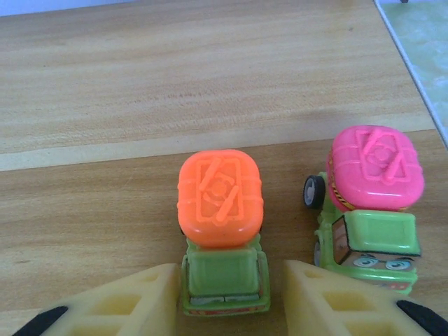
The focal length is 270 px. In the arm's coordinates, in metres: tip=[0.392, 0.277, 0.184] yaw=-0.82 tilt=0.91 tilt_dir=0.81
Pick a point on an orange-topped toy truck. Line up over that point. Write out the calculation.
Orange-topped toy truck: at (221, 203)
Going straight down, the gripper lands at: (231, 275)
Offset right in the image ≈ 0.000 m
Offset up in the image ≈ 0.016 m
Image right, in the arm's axes = (cos(yaw), sin(yaw)) = (cos(-0.82), sin(-0.82)) = (0.682, -0.731)
Image up, in the arm's axes = (-sin(yaw), cos(yaw)) = (0.731, 0.682)
Move = offset right * image right + offset up * image up = 0.000 * (0.682, -0.731) + 0.016 * (0.731, 0.682) = (0.012, 0.011) m
Goal = tip + move = (0.392, 0.277) + (0.012, 0.011) = (0.404, 0.288) m
Length of the move = sqrt(0.012^2 + 0.011^2) = 0.016 m
Lined up to begin with (within 0.02 m)? 0.016 < 0.02, so yes
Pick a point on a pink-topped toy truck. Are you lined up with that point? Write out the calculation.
Pink-topped toy truck: at (374, 185)
Going straight down, the gripper lands at: (231, 275)
Offset right in the image ≈ 0.045 m
Offset up in the image ≈ 0.021 m
Image right, in the arm's axes = (cos(yaw), sin(yaw)) = (cos(-0.82), sin(-0.82)) = (0.682, -0.731)
Image up, in the arm's axes = (-sin(yaw), cos(yaw)) = (0.731, 0.682)
Move = offset right * image right + offset up * image up = 0.045 * (0.682, -0.731) + 0.021 * (0.731, 0.682) = (0.046, -0.019) m
Goal = tip + move = (0.392, 0.277) + (0.046, -0.019) = (0.438, 0.258) m
Length of the move = sqrt(0.046^2 + (-0.019)^2) = 0.050 m
Lined up (within 0.02 m)? 0.050 >= 0.02, so no
